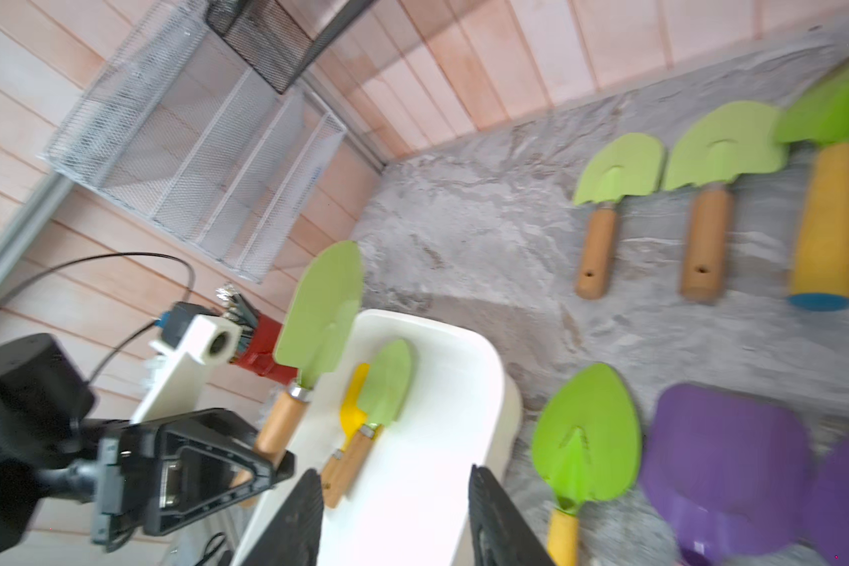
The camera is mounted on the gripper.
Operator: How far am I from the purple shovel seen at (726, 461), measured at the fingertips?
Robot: 21.8 cm.
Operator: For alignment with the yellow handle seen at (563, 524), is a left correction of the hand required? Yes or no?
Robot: No.
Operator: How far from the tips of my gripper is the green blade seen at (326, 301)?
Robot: 16.3 cm.
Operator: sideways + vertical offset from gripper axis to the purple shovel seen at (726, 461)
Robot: Right by 18.9 cm and down by 7.9 cm.
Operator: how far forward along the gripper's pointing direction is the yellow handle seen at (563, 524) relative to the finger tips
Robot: 7.7 cm.
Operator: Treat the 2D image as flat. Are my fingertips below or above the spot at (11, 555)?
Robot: Above.
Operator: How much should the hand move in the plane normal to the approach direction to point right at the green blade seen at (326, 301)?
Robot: Left by 5.4 cm and down by 2.3 cm.
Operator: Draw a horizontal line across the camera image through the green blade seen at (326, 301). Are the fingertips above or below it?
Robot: Below.
